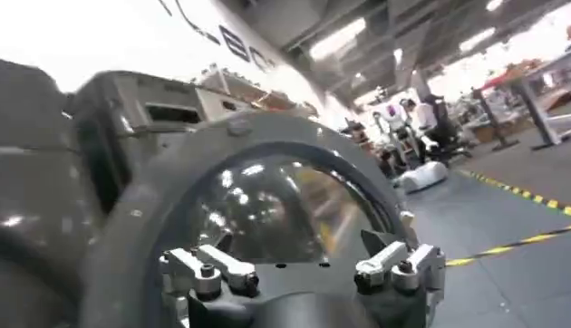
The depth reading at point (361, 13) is 581.3 cm.
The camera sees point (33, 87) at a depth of 41.2 cm.
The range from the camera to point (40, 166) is 37.6 cm.
